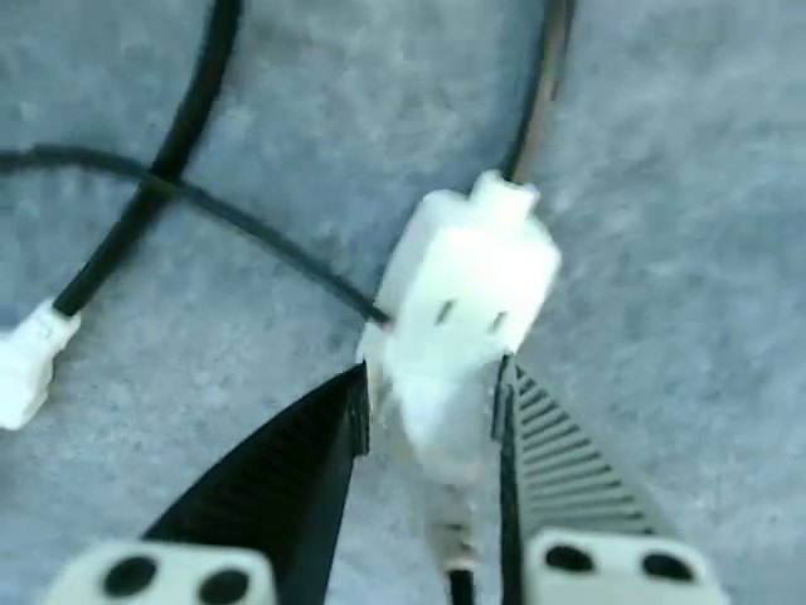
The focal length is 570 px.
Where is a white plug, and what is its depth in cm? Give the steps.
Pixel: (474, 264)
Endpoints: (387, 272), (521, 342)
Size in the image = √((521 - 387)² + (342 - 272)²) = 151 px
Actual size ≈ 3.4 cm
Depth = focal length · actual size / size in the image = 570 · 3.4 / 151 = 12.8 cm
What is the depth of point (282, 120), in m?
0.115
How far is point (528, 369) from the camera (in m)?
0.119
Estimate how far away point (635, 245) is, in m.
0.128
